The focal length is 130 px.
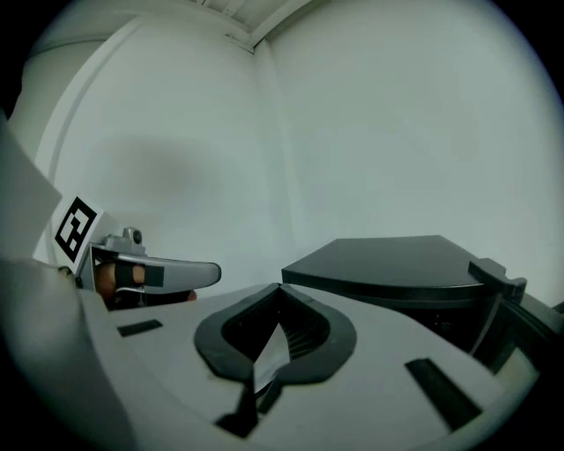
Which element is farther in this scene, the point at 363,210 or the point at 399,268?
the point at 363,210

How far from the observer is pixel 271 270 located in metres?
0.697

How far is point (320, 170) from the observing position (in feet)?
1.793

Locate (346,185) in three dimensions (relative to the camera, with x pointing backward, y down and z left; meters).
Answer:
(-0.482, -0.141, -0.256)

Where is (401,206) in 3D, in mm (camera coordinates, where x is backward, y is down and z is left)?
(-360, -50, -406)

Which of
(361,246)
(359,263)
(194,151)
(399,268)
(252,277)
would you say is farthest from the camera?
(252,277)

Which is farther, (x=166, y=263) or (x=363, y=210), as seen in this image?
(x=363, y=210)

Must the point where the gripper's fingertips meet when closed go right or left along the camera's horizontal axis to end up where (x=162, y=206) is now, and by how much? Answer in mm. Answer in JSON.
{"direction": "left", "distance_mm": 392}

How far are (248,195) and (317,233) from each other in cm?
37.4

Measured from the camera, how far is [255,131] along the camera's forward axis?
26.60 inches

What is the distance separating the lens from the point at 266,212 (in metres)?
0.701

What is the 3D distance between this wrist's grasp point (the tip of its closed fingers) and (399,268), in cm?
22.7

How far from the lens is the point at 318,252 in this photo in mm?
374

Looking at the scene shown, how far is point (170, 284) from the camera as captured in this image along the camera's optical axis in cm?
9.7

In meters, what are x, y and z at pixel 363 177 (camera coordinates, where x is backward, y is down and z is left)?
(-0.435, -0.162, -0.304)

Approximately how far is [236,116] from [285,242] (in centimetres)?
71.5

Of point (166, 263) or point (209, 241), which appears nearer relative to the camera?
point (166, 263)

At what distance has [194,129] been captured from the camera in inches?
17.13

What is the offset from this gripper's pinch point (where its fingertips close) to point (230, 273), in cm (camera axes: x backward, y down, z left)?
(-42.1, 17.1, 21.0)

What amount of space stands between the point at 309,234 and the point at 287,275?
0.376 meters

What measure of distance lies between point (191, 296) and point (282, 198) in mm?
553

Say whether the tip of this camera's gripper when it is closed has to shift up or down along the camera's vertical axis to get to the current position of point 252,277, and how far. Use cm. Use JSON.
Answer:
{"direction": "down", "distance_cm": 21.6}

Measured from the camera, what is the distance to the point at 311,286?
0.222m

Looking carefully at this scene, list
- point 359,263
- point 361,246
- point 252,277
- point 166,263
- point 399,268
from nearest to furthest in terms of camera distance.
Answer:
point 166,263 → point 399,268 → point 359,263 → point 361,246 → point 252,277

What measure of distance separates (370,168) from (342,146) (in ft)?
0.476

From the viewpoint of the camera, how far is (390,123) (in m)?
0.330

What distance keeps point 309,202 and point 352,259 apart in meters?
0.370
